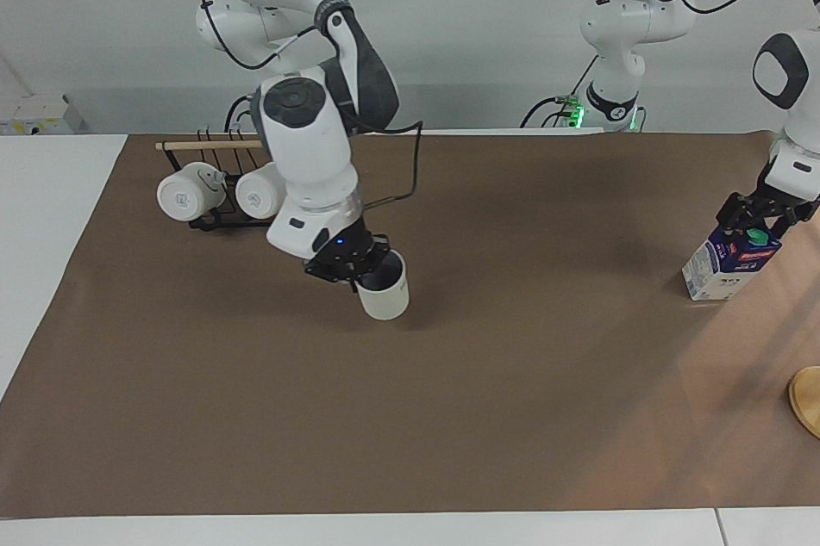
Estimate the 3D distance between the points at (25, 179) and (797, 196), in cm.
144.2
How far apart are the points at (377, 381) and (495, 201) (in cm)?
45.4
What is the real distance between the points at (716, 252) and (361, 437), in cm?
68.1
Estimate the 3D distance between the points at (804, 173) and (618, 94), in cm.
63.8
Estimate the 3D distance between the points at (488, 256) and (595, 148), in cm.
39.8
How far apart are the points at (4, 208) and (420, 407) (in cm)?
96.1
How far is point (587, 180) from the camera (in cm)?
117.5
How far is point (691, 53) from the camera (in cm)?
184.0
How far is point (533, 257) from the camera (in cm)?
105.0
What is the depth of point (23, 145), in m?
1.200
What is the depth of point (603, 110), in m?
1.314
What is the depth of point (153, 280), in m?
1.001
